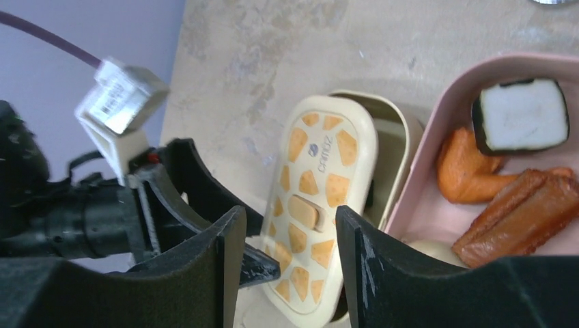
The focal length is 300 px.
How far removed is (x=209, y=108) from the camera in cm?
46.3

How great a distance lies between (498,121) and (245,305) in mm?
333

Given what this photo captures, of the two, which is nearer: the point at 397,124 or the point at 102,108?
the point at 102,108

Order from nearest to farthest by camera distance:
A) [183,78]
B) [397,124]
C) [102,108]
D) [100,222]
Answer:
[102,108], [100,222], [397,124], [183,78]

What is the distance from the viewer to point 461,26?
0.721 ft

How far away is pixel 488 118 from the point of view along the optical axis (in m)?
0.17

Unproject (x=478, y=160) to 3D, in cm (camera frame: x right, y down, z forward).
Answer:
(11.6, -0.5, 18.5)

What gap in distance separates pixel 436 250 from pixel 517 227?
4.7 centimetres

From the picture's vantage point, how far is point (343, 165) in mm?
220

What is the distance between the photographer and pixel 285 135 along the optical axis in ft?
0.86

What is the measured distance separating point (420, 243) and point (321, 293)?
81mm

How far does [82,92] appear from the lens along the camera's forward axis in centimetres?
50.0

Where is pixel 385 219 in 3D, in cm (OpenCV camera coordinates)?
(6.1, 3.4, 19.9)

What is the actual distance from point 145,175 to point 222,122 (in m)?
0.27

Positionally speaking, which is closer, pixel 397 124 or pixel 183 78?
pixel 397 124

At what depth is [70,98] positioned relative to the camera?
1.614ft

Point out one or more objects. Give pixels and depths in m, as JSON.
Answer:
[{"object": "cream box", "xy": [392, 137], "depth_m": 0.243}, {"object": "brown sausage", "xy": [522, 215], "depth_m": 0.165}]

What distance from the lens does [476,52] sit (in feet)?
0.70
